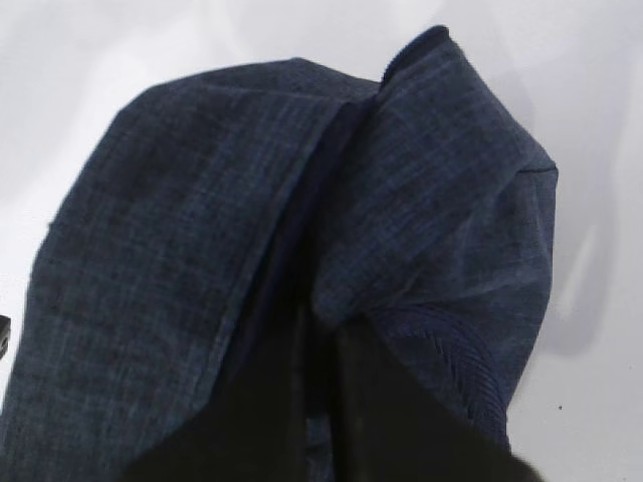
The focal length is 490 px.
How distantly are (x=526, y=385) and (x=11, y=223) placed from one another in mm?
460

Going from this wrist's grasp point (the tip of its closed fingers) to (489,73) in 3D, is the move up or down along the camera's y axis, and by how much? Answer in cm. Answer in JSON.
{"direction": "up", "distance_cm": 11.4}

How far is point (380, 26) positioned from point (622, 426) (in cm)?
26.8

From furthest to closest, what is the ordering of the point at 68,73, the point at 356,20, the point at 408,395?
the point at 68,73 → the point at 356,20 → the point at 408,395

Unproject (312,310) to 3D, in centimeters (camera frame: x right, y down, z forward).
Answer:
(-0.2, 1.8, 9.9)

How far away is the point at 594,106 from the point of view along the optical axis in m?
0.265

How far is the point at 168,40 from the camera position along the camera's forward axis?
414mm

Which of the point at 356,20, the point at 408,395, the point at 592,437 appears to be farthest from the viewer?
the point at 356,20

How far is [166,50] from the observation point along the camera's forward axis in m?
0.414

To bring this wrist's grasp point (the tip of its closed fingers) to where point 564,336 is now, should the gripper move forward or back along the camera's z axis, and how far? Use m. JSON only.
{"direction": "forward", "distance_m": 0.136}

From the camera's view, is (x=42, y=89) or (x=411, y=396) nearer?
(x=411, y=396)

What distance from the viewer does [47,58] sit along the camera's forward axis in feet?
1.585

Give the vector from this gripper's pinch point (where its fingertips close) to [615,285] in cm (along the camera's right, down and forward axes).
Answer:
(14.8, 0.6, 12.9)

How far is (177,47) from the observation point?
1.343 ft

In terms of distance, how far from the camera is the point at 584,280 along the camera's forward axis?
25.6 centimetres

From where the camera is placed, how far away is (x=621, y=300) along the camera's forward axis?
24.8 centimetres

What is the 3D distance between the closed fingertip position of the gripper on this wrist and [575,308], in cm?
18.9

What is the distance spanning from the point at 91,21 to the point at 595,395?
49.2 cm

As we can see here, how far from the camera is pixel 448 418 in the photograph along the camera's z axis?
7.0cm

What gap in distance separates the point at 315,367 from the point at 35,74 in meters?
0.508

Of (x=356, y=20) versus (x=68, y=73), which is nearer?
(x=356, y=20)

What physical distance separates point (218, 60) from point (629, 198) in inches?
11.69

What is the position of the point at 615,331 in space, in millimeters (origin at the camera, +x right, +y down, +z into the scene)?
(145, 54, 247)

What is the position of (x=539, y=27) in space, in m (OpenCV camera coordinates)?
(0.123, -0.111, 0.283)

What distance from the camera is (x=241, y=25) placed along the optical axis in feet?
1.254

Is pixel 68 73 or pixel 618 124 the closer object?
pixel 618 124

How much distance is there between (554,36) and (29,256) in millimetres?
454
